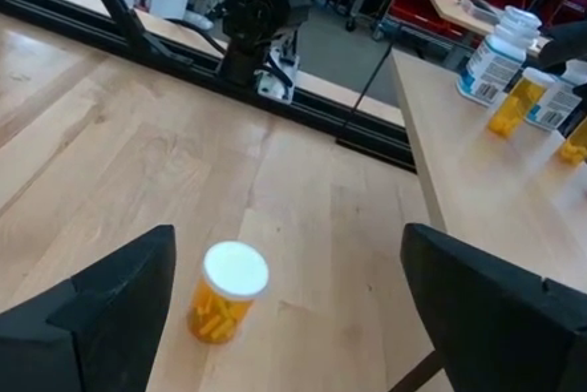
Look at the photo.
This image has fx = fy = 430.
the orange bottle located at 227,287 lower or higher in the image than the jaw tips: lower
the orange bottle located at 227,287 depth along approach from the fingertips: 13.3 cm
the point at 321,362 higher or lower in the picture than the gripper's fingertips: lower
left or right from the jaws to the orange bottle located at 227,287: left
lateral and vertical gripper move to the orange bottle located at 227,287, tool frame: left 2.2 cm, down 11.2 cm
